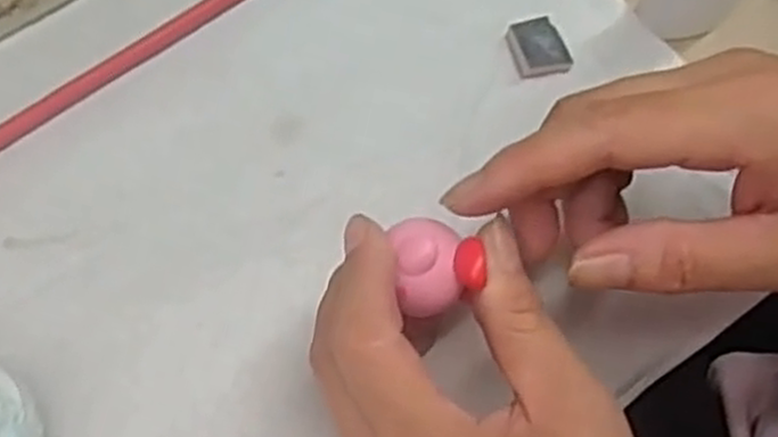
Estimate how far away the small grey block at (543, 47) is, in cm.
33.6
